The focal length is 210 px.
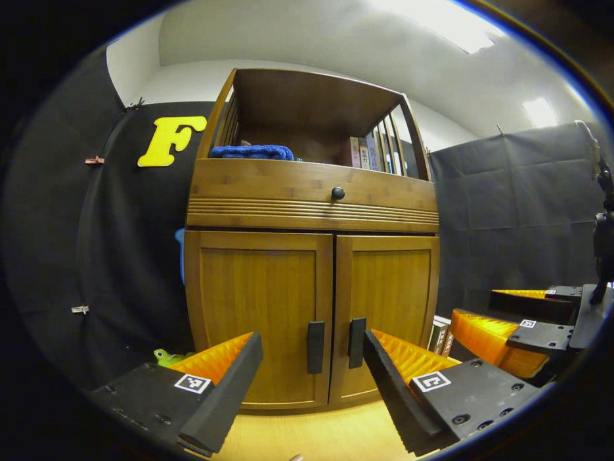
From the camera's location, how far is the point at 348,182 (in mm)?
433

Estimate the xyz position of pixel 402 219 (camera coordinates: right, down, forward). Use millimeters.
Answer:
(218, -28, 443)

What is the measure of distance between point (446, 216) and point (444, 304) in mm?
674

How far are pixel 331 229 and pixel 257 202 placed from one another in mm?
153

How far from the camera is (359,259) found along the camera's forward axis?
0.421 metres

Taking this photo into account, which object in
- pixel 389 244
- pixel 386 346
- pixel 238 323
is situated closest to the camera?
pixel 386 346

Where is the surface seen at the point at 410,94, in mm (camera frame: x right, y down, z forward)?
(1270, -1934, 1860)

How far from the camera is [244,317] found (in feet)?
1.174

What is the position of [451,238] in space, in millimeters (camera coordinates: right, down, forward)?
(952, 54, 1152)

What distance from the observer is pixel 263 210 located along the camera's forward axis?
1.260 ft

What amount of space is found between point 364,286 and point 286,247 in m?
0.189

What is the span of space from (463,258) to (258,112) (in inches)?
57.18

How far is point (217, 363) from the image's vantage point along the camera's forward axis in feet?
0.304

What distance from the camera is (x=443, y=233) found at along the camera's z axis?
1.208 meters

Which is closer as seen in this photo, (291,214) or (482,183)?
(291,214)

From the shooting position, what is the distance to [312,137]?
87.9 centimetres

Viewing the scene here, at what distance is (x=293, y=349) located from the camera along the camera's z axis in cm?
37.2

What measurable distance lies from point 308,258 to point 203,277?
0.205 m

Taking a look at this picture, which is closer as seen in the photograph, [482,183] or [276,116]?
[276,116]

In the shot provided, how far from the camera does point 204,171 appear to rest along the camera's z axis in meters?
0.369

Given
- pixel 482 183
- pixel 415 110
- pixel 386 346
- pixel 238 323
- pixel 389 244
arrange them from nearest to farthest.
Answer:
pixel 386 346 < pixel 238 323 < pixel 389 244 < pixel 482 183 < pixel 415 110

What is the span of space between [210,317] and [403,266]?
0.431m
